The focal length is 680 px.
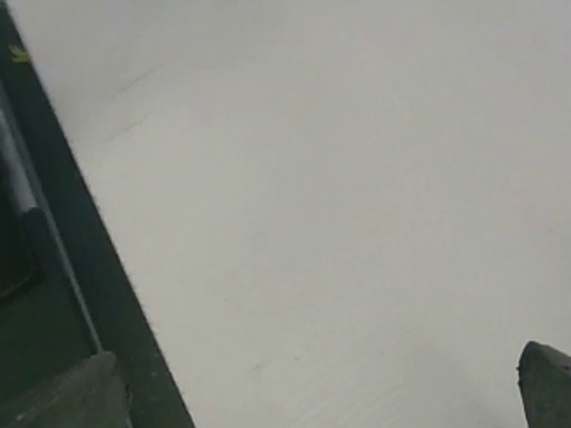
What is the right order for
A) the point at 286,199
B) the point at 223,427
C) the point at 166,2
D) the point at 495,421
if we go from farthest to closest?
the point at 166,2, the point at 286,199, the point at 223,427, the point at 495,421

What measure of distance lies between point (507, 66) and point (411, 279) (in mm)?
154

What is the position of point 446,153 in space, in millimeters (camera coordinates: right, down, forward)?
(93, -34, 392)

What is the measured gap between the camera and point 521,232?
0.348m

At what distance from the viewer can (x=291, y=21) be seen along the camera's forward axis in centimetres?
50.5

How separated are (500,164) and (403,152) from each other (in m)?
0.058

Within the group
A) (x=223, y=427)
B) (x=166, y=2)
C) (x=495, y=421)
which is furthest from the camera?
(x=166, y=2)

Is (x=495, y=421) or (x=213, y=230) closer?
(x=495, y=421)

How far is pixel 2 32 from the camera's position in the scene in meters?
0.632

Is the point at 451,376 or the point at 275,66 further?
the point at 275,66

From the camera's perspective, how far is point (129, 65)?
0.538 m

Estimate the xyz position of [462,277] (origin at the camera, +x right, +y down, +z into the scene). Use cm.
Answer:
(9.1, 3.3, 34.5)

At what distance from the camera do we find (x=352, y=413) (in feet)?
1.057

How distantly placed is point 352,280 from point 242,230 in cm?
8.1

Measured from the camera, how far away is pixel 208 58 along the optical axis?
1.682ft

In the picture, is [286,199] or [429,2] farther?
[429,2]

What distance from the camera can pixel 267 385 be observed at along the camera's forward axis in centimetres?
34.6

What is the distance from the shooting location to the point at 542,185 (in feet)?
1.180

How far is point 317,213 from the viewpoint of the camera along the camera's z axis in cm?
39.8

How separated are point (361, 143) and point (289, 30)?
127 millimetres

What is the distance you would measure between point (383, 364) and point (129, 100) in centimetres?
29.1

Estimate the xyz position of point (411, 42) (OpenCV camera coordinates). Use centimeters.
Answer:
(8.3, -11.2, 45.3)

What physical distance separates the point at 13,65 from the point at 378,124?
0.342 m
